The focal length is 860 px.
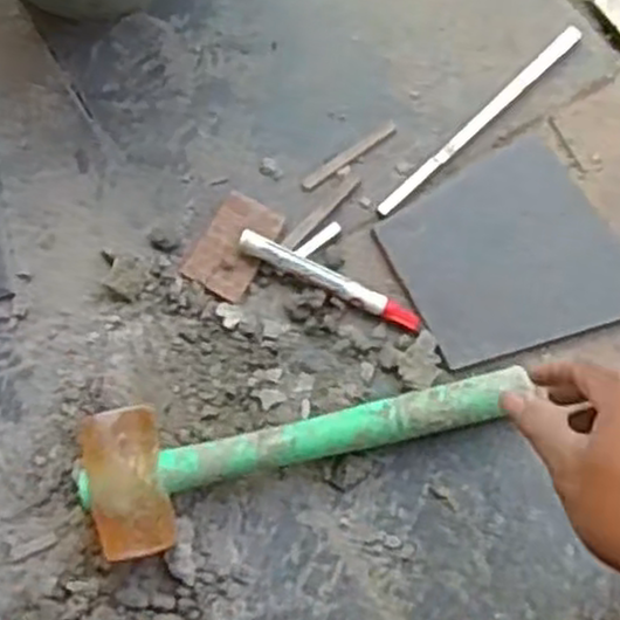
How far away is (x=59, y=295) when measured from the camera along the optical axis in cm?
65.1

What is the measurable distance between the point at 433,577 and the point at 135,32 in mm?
483

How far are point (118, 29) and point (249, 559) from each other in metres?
0.44

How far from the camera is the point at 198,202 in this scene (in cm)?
67.1

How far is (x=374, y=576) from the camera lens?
2.024ft

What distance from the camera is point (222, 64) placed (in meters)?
0.70

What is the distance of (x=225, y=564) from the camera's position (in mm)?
608

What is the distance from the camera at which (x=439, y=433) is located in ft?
2.03

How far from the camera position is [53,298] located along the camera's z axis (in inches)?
25.62

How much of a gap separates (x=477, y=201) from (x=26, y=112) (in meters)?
0.38

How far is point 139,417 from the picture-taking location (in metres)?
0.58

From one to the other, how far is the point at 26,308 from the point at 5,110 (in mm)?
173

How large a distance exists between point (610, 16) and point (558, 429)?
449 mm

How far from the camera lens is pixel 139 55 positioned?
698 millimetres

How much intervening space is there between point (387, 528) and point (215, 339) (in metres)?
0.18

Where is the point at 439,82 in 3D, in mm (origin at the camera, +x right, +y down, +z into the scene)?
(105, -188, 693)

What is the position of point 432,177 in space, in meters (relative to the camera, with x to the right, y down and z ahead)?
(0.095, -0.107, 0.676)

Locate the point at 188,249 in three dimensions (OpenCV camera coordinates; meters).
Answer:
(-0.095, -0.048, 0.657)
